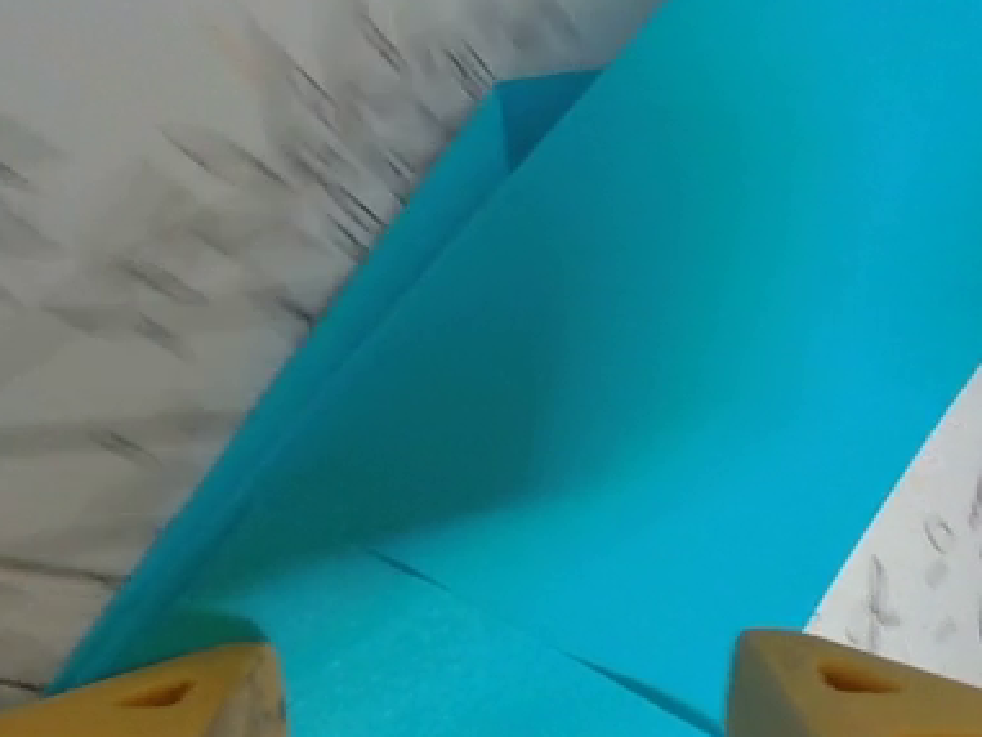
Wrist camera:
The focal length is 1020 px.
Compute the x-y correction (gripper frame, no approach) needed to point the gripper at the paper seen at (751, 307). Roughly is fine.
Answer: Move 3 cm to the right and 2 cm up.
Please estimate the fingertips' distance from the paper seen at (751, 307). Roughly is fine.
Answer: Estimated at 5 cm.
